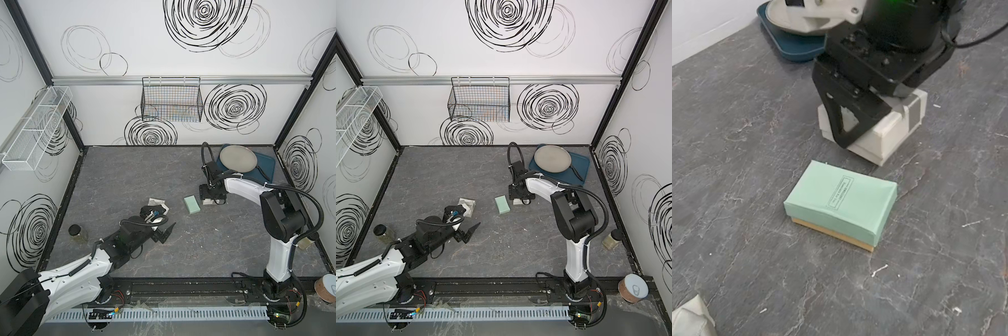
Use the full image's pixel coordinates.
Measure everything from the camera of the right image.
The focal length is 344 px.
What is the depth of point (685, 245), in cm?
30.6
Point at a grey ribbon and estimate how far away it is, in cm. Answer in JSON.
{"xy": [914, 112], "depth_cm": 32.1}
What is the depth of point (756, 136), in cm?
39.5
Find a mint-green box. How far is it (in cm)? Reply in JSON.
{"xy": [842, 205], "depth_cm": 27.3}
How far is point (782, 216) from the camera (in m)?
0.312
